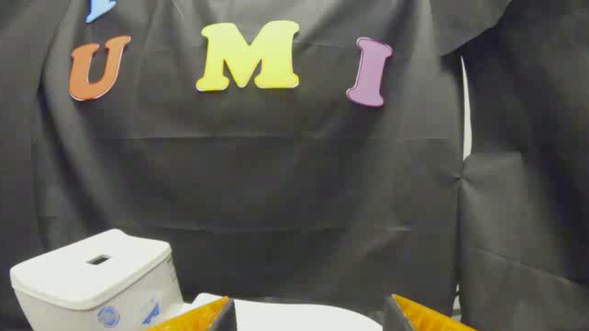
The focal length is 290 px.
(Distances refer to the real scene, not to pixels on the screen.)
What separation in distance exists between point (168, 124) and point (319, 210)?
2.338 feet

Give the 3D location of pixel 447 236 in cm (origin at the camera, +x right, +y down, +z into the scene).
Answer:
(58.4, 30.8, 99.0)

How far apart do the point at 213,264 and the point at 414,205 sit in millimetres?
872

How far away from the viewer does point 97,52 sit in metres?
1.018

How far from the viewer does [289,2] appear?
1031mm

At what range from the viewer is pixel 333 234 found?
1133 mm

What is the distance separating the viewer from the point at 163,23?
104.2 cm

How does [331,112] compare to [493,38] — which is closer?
[493,38]

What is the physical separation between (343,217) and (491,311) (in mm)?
710

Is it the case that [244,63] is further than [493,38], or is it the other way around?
[244,63]

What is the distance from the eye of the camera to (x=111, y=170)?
43.43 inches

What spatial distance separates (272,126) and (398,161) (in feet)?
1.650

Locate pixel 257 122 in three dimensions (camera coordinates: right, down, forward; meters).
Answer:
(-0.136, -0.183, 1.077)

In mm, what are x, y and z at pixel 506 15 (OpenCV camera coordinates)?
(601, -530, 575)

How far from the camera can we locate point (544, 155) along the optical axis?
56.5 cm

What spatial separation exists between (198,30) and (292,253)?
1.122 metres

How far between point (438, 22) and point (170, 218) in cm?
140.9

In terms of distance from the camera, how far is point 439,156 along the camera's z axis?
1008 millimetres

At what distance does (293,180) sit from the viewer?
3.642 ft

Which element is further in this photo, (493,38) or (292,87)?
(292,87)

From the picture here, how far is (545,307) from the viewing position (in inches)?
18.42
